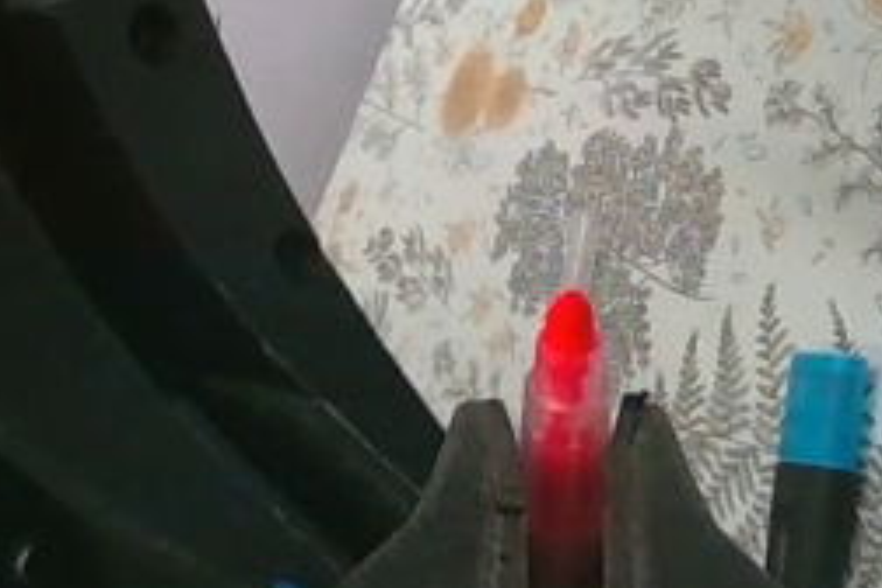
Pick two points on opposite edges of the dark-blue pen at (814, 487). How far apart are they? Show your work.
Actual size ≈ 2.4 cm
Edge pixels: (774, 481), (860, 494)
Size in pixels = √((860 - 774)² + (494 - 481)²) = 87 px
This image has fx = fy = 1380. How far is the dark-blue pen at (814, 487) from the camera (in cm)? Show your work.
Depth = focal length · actual size / size in pixels = 1380 · 2.4 / 87 = 38.1 cm
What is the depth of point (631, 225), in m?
0.512
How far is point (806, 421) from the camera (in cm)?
38.6
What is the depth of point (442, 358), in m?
0.606
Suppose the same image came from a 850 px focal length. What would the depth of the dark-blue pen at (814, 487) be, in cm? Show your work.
Depth = focal length · actual size / size in pixels = 850 · 2.4 / 87 = 23.4 cm
